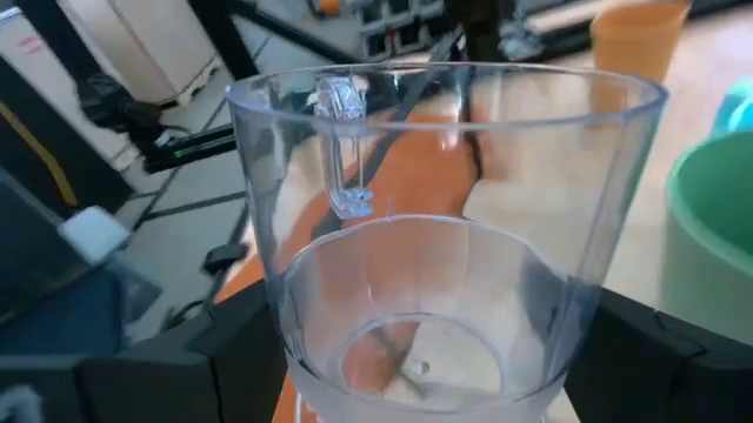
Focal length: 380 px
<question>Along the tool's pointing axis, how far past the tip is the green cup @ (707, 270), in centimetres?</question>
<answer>approx. 2.3 cm</answer>
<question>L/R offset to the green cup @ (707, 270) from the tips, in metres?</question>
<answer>right: 0.106 m</answer>
